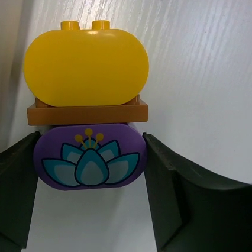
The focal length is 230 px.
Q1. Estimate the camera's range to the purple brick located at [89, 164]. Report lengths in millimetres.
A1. It's about 127mm away.

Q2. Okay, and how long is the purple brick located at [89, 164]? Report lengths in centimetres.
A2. About 6cm.

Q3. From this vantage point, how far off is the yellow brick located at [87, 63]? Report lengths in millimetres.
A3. Looks like 115mm.

